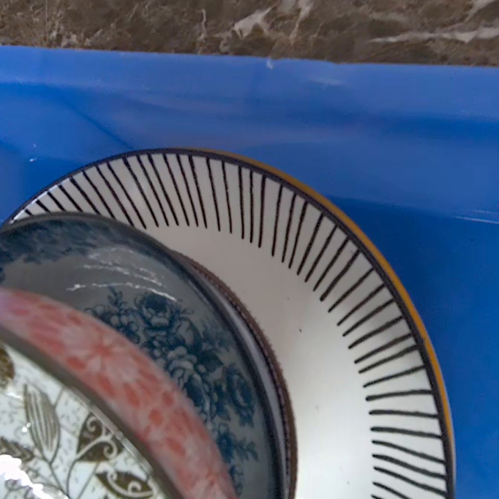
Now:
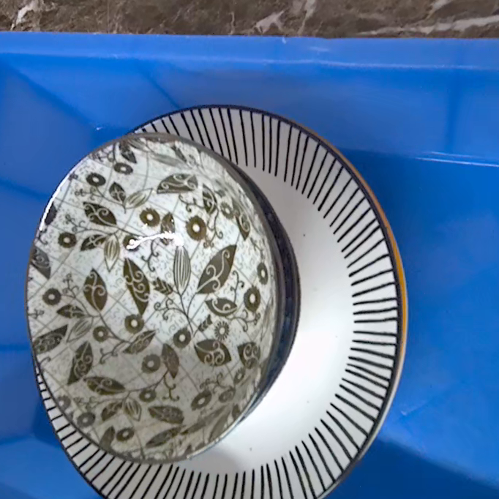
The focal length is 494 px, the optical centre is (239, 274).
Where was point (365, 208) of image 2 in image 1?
[394, 314]
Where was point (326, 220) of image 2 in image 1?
[332, 316]
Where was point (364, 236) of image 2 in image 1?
[390, 352]
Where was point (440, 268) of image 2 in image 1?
[489, 374]
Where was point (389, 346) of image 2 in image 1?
out of view
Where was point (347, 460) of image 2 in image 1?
out of view
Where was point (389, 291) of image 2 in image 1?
[432, 447]
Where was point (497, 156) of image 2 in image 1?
out of view
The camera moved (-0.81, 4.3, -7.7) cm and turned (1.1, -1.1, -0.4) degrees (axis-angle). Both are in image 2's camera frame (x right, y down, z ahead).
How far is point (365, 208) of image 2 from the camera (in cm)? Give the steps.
In image 1: (394, 314)
Lens distortion: small
Without the rotation = (394, 314) rotated by (-1.1, 1.1, 0.4) degrees = (404, 325)
Parallax in y = 325 - 208 = 117 px
Pixels from centre = 325 - 274 = 51 px
Depth = (focal length · move down - pixels from centre · move ahead) / parallax = (494 · 4.3 - 51 · (-7.7)) / 117 = (2124.2 - (-392.7)) / 117 = 2516.9 / 117 = 21.5 cm
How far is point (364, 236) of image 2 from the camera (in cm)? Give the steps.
In image 1: (390, 352)
Lens distortion: small, but non-square pixels can throw off triangulation
Depth by eye ≈ 23.1 cm
